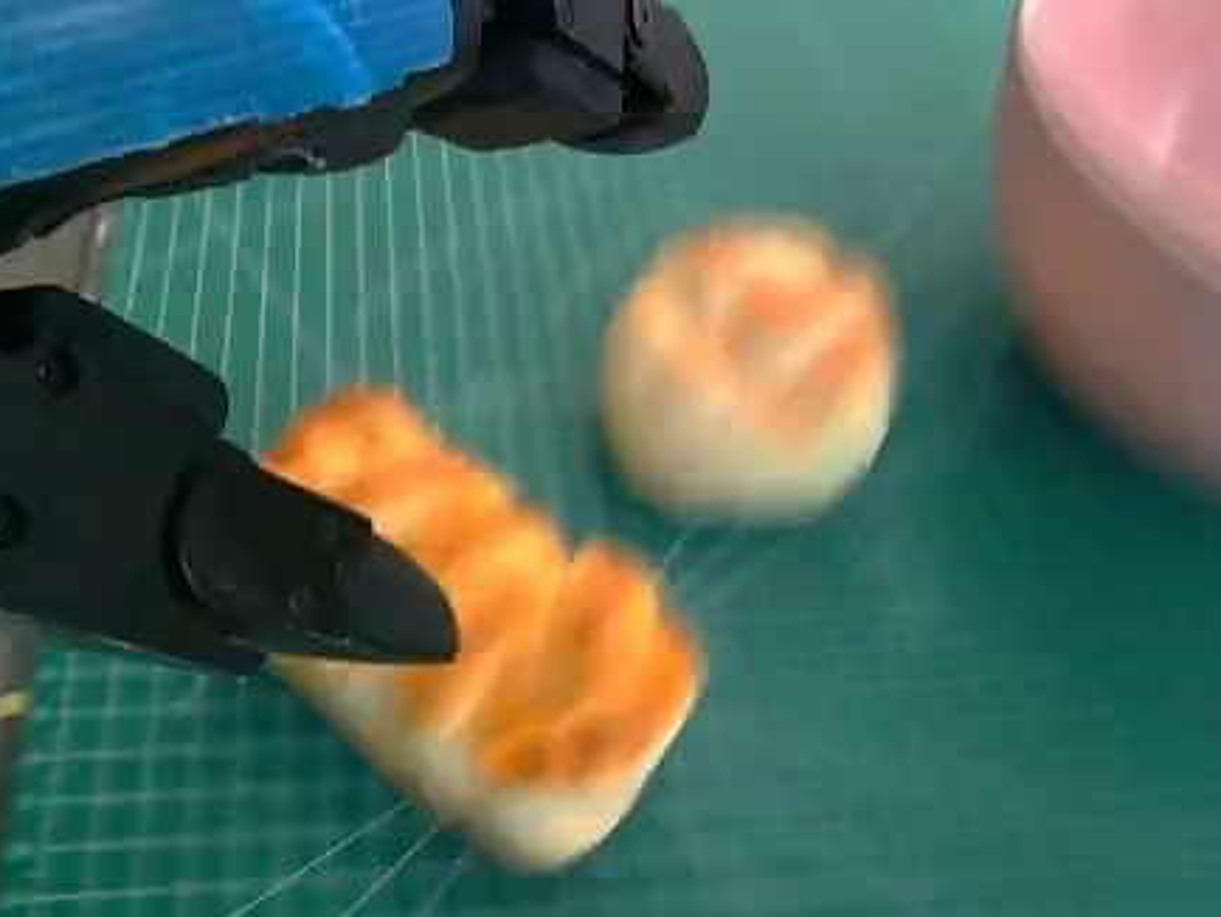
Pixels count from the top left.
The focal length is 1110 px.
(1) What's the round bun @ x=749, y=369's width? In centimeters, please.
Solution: It measures about 7.4 cm.
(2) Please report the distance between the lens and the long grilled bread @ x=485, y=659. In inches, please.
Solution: I'd say 7.8 in.
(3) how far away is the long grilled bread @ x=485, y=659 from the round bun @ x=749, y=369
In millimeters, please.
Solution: Estimated: 106 mm.
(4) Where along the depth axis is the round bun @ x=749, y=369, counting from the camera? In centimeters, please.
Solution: Its depth is about 26.5 cm.
